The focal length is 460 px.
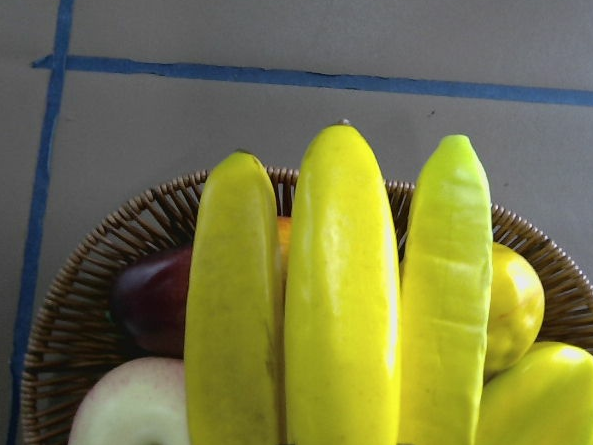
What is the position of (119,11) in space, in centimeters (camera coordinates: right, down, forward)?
(-11.6, -13.9, 30.5)

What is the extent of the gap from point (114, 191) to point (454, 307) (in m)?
0.218

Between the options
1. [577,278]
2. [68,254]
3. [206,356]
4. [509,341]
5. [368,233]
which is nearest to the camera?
[368,233]

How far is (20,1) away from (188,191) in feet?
0.611

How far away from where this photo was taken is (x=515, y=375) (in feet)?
0.707

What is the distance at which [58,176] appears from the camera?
0.967 feet

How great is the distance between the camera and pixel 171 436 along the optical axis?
20.2cm

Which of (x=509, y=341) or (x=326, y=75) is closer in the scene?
(x=509, y=341)

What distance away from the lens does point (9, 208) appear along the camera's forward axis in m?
0.293

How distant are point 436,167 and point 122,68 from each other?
8.56 inches

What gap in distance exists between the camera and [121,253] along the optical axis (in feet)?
0.847

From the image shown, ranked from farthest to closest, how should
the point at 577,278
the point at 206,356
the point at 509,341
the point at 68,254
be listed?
the point at 68,254, the point at 577,278, the point at 509,341, the point at 206,356

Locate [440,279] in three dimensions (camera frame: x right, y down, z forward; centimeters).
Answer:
(5.5, 2.2, 17.6)

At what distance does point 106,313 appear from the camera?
0.816 feet

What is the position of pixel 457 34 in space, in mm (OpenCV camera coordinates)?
(106, -123, 302)

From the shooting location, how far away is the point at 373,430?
5.56 inches

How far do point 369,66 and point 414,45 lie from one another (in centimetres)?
3.3

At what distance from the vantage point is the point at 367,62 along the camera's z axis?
0.300 meters

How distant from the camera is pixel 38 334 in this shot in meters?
0.241

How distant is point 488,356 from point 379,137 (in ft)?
0.490

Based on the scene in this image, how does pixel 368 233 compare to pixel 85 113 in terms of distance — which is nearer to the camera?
pixel 368 233

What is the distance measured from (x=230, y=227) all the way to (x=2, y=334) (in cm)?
18.8
